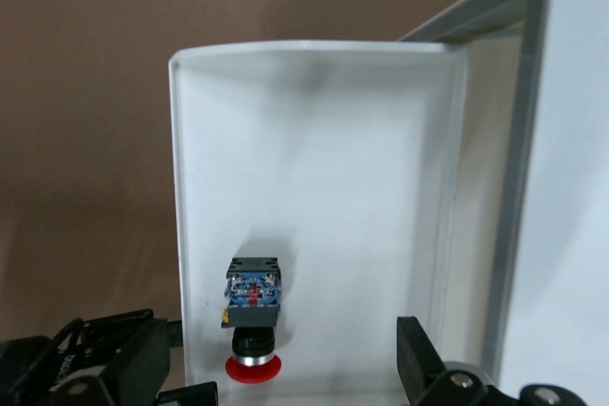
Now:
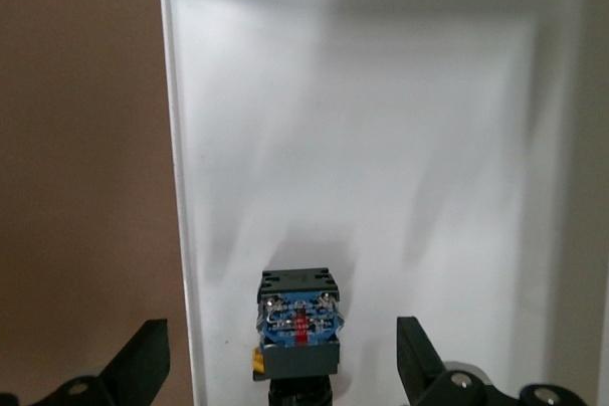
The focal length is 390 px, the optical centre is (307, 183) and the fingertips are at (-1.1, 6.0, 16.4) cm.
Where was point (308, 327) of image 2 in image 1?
[258, 295]
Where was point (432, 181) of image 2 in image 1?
[354, 199]
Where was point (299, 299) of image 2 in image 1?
[253, 277]
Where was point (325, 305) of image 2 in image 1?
[269, 281]
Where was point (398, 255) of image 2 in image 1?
[327, 250]
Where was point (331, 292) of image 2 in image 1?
[274, 273]
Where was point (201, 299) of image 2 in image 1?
[190, 275]
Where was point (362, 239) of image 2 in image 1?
[302, 239]
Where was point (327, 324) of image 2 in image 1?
[270, 293]
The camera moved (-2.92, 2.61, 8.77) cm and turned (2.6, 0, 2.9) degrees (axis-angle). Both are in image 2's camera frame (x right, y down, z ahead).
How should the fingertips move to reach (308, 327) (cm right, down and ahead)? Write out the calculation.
Match in image 1: (258, 295)
Lens distortion: small
Corrected for the turn = (258, 295) rotated by (-2.6, 0, -2.9) degrees = (264, 317)
Shift in x = 264 - 308 = -44 px
Pixels from centre = 264 - 307 = -43 px
Depth = (focal length · move right - pixels from centre · move ahead) / shift = (390 · (-2.92) - (-43) · 8.77) / (-44) = (-1138.8 - (-377.11)) / (-44) = -761.69 / (-44) = 17.3 cm
Right of the camera = (x - centre x) · depth / focal length = (308 - 307) · 17.3 / 390 = 0.0 cm
Down from the camera = (y - centre y) · depth / focal length = (327 - 183) · 17.3 / 390 = 6.4 cm
From the fingertips = (right, down, depth) - fingertips = (0.0, 6.4, 17.3) - (-1.1, 6.0, 16.4) = (1.1, 0.4, 0.9) cm
If I closed now, would that point be between the fingertips? maybe
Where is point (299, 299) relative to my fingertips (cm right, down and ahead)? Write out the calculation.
Match in image 1: (253, 277)
Lens distortion: small
Corrected for the turn = (253, 277) rotated by (-2.6, 0, -2.9) degrees = (258, 299)
Shift in x = 258 - 299 = -41 px
Pixels from centre = 258 - 307 = -49 px
Depth = (focal length · move right - pixels from centre · move ahead) / shift = (390 · (-2.92) - (-49) · 8.77) / (-41) = (-1138.8 - (-429.73)) / (-41) = -709.07 / (-41) = 17.3 cm
Right of the camera = (x - centre x) · depth / focal length = (299 - 307) · 17.3 / 390 = -0.4 cm
Down from the camera = (y - centre y) · depth / focal length = (299 - 183) · 17.3 / 390 = 5.1 cm
From the fingertips = (right, down, depth) - fingertips = (-0.4, 5.1, 17.3) - (-1.1, 6.0, 16.4) = (0.7, -0.9, 0.9) cm
If I closed now, would that point be between the fingertips? maybe
